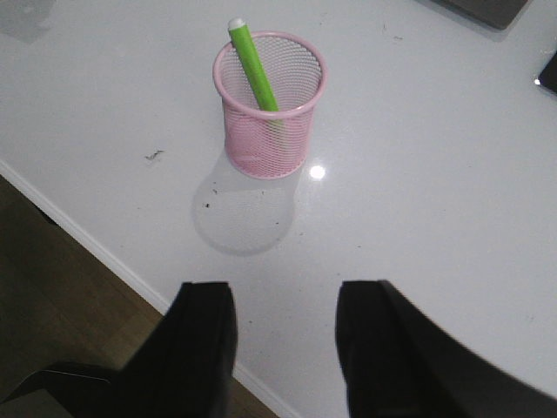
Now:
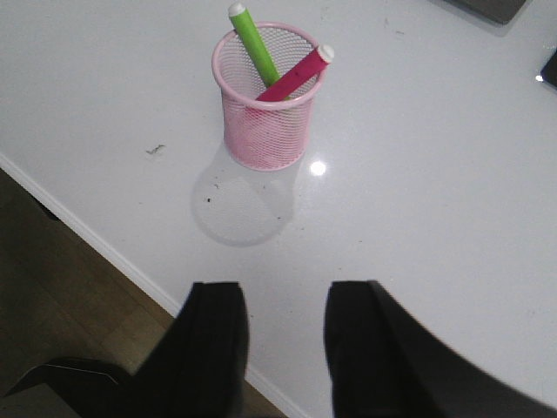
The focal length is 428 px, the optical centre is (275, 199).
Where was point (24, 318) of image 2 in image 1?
[23, 323]
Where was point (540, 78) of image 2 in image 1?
[537, 82]
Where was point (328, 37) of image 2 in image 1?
[328, 43]
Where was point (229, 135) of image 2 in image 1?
[228, 141]
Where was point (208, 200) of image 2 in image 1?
[207, 206]
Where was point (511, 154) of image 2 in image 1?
[509, 159]
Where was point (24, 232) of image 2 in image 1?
[24, 237]
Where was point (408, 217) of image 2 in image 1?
[407, 222]
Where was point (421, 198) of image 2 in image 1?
[420, 203]
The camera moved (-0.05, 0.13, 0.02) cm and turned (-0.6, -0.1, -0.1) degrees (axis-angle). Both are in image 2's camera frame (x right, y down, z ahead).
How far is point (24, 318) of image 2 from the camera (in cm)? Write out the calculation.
In image 1: (23, 323)
Lens distortion: small
With the camera's turn undone = (23, 323) rotated by (0.6, 0.1, 0.1) degrees = (25, 318)
Parallax in x = 25 - 24 = 1 px, too small to triangulate
Depth by eye ~ 104.1 cm
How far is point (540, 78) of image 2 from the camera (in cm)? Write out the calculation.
In image 1: (537, 82)
Lens distortion: small
With the camera's turn undone = (537, 82) rotated by (0.6, 0.1, 0.1) degrees = (539, 78)
Parallax in x = 539 - 540 = -1 px, too small to triangulate
Depth by eye ~ 48.1 cm
